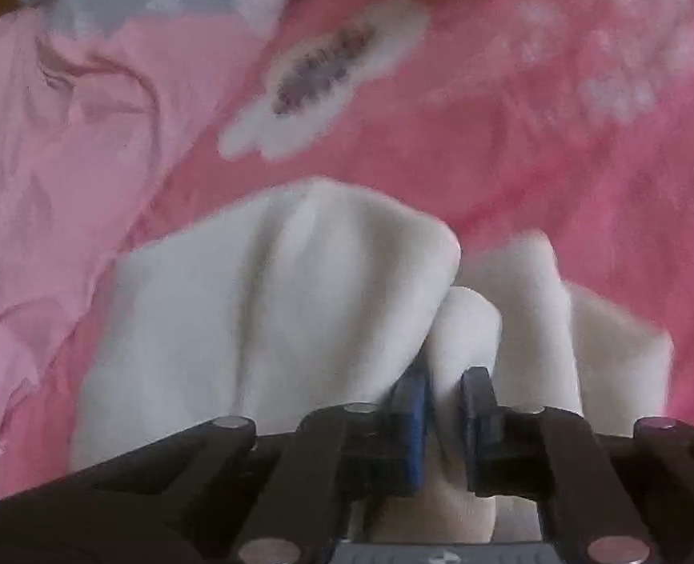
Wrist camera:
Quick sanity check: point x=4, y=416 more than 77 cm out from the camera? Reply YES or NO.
NO

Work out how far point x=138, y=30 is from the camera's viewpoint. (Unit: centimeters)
67.2 cm

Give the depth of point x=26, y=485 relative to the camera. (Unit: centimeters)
42.6 cm

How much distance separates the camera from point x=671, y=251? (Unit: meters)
0.187 m

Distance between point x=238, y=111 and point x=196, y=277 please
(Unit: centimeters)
45.8 cm

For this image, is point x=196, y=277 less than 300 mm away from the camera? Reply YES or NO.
YES

